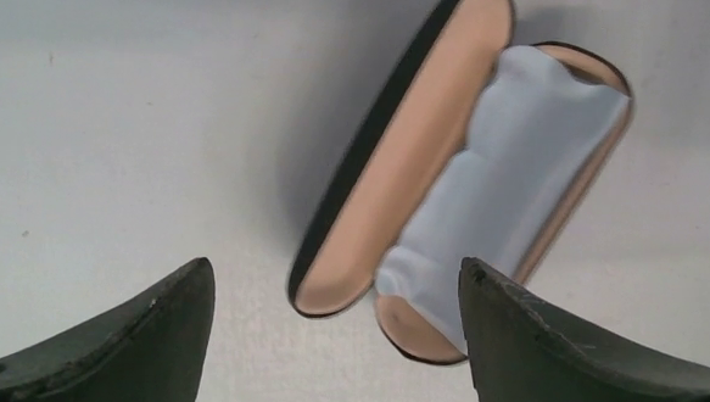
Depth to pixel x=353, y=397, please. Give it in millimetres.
290
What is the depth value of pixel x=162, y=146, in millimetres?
226
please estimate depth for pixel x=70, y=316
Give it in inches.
9.4
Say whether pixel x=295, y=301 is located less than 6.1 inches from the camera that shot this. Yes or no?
no
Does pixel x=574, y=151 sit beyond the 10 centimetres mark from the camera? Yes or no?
yes
